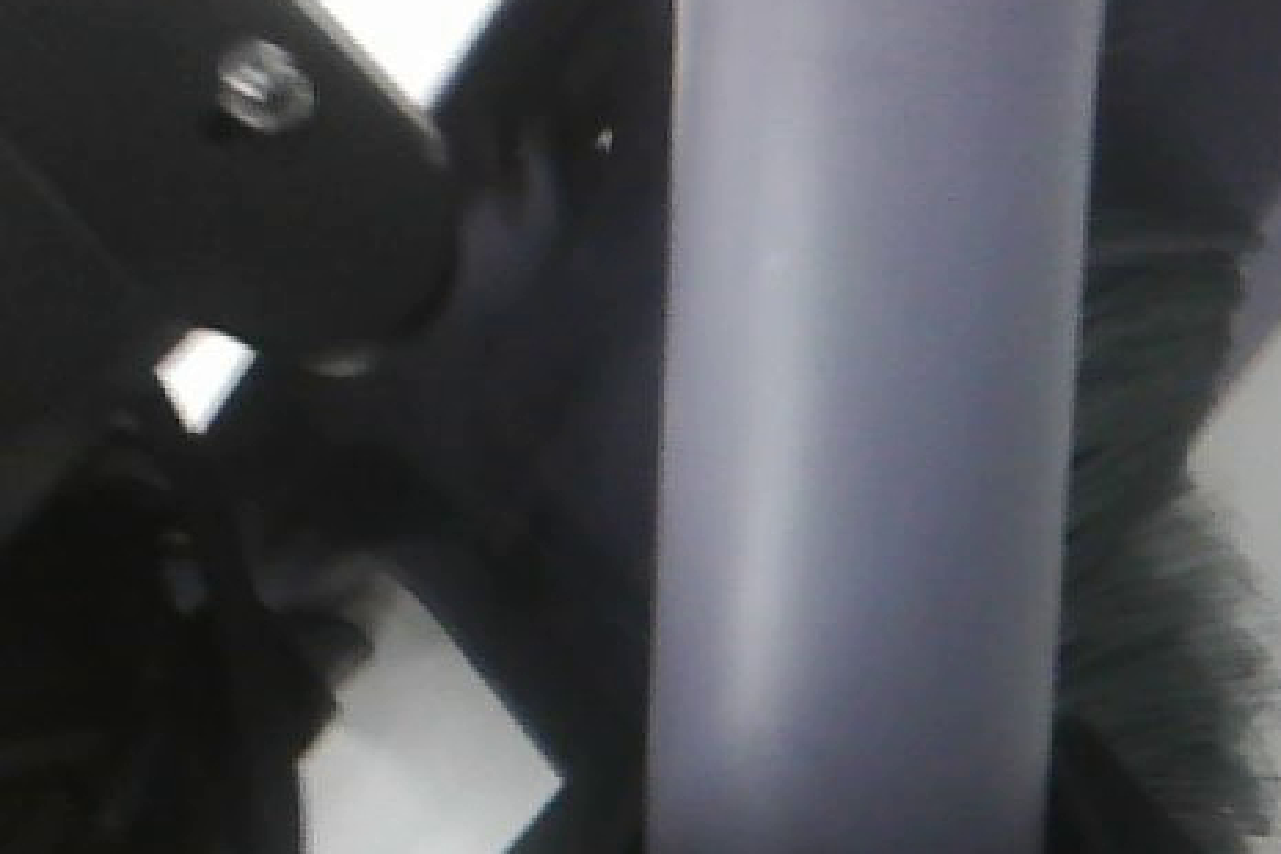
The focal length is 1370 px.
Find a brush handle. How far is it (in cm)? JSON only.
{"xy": [880, 400], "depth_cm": 8.9}
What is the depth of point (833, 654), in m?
0.09
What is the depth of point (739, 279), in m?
0.09
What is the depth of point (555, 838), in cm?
9.4
